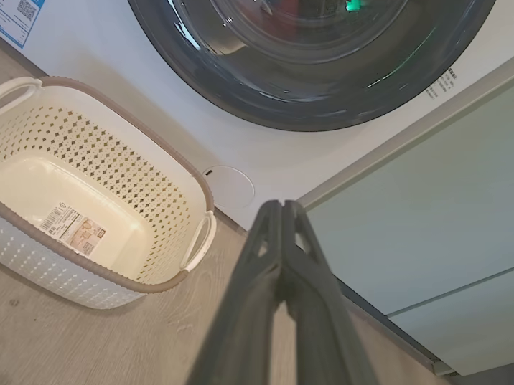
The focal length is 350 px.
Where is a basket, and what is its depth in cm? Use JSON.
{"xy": [81, 201], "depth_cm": 55.4}
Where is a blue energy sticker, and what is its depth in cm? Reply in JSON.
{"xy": [14, 9], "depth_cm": 54.5}
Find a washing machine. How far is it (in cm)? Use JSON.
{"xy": [279, 36], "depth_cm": 52.2}
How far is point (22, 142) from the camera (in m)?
0.503
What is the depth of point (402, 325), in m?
0.945
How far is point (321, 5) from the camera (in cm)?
49.5
